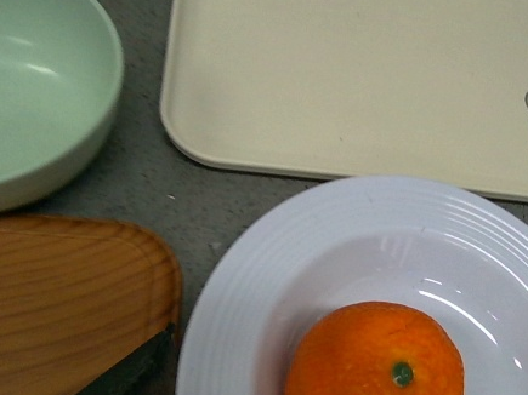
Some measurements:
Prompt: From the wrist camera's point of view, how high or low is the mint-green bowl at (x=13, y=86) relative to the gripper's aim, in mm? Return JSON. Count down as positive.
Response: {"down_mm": -22}

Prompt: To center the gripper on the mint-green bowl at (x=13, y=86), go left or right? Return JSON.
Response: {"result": "left"}

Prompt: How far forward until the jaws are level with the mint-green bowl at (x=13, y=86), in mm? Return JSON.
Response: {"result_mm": 186}

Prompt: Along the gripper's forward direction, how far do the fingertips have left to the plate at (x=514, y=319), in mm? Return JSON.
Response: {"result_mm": 130}

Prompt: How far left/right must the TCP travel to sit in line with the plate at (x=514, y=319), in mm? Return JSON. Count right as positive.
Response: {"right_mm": 88}

